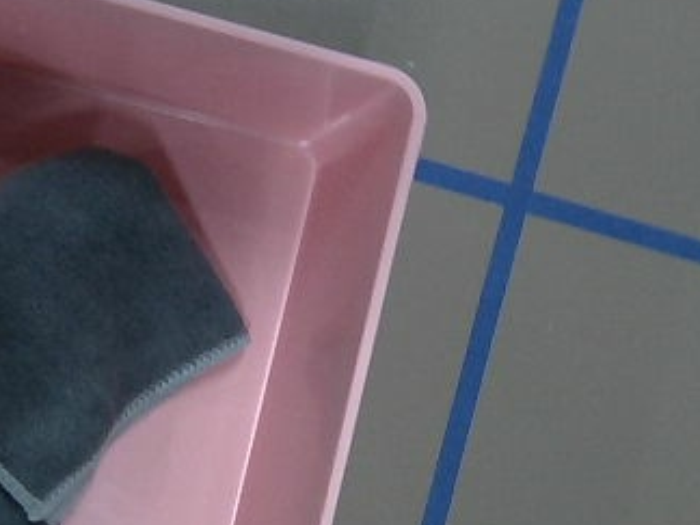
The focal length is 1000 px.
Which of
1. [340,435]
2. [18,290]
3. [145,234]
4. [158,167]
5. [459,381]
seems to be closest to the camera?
[340,435]

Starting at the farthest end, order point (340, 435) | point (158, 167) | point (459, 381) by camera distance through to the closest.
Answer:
point (459, 381) → point (158, 167) → point (340, 435)

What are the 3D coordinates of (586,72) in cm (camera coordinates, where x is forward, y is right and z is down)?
(44.0, 9.9, -8.0)

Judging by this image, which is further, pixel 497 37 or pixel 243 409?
pixel 497 37

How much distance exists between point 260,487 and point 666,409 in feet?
0.605

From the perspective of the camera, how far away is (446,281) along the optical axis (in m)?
0.423

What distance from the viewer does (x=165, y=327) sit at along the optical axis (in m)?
0.382

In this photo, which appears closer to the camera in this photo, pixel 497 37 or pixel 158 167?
pixel 158 167

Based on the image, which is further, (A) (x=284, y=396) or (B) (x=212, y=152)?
(B) (x=212, y=152)

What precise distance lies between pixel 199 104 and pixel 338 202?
0.068m

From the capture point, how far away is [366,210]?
0.337m

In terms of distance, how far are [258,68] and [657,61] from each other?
201 millimetres

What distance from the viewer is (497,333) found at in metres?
0.427

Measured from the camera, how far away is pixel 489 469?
0.424 m

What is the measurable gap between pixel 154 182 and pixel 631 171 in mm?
206

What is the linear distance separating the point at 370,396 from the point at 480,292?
6.4 centimetres

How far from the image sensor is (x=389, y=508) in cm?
41.3

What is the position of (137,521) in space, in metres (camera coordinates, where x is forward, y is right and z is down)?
(0.387, -0.084, 0.103)

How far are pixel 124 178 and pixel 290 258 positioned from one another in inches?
3.09

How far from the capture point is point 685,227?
449 mm

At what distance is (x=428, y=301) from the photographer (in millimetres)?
420

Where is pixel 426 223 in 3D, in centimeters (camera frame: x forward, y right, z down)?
(42.2, 3.1, -1.6)

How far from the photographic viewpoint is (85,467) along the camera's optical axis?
1.201ft
